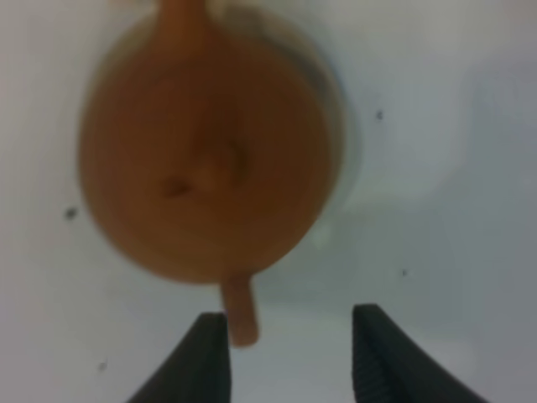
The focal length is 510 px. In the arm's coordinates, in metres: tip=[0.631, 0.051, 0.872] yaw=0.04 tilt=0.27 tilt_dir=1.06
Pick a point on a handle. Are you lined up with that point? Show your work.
Handle: pixel (237, 297)
Going straight down, the gripper lands at: (248, 260)
Gap right in the image: about -0.003 m
Gap up in the image: about -0.015 m
Image right, in the arm's axes = (cos(yaw), sin(yaw)) = (cos(0.04), sin(0.04)) = (0.999, 0.040)
Image up, in the arm's axes = (-sin(yaw), cos(yaw)) = (-0.040, 0.999)
Move = gap right * image right + gap up * image up = -0.003 * (0.999, 0.040) + (-0.015) * (-0.040, 0.999) = (-0.002, -0.015) m
Goal = tip + move = (0.631, 0.051) + (-0.002, -0.015) = (0.629, 0.036) m
Distance to move = sqrt((-0.002)^2 + (-0.015)^2) = 0.015 m
Lined up (within 0.02 m)? 0.015 < 0.02, so yes
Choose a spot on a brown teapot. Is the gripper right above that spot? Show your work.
Brown teapot: pixel (205, 163)
Going straight down, the gripper lands at: (248, 260)
Gap right in the image: about -0.015 m
Gap up in the image: about 0.035 m
Image right, in the arm's axes = (cos(yaw), sin(yaw)) = (cos(0.04), sin(0.04)) = (0.999, 0.040)
Image up, in the arm's axes = (-sin(yaw), cos(yaw)) = (-0.040, 0.999)
Move = gap right * image right + gap up * image up = -0.015 * (0.999, 0.040) + 0.035 * (-0.040, 0.999) = (-0.016, 0.034) m
Goal = tip + move = (0.631, 0.051) + (-0.016, 0.034) = (0.615, 0.085) m
Distance to move = sqrt((-0.016)^2 + 0.034^2) = 0.038 m
Lined up (within 0.02 m)? 0.038 >= 0.02, so no
